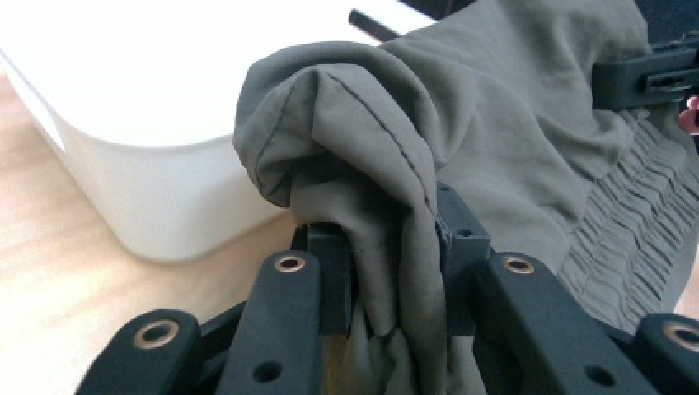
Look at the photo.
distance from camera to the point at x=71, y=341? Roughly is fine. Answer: ~17cm.
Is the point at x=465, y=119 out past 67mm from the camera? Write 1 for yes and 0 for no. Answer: 1
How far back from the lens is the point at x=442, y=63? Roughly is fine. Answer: ~13cm.
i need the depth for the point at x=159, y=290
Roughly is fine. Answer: ~19cm.
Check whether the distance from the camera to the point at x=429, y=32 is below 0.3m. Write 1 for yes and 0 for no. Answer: 1
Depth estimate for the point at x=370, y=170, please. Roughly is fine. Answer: ~8cm.
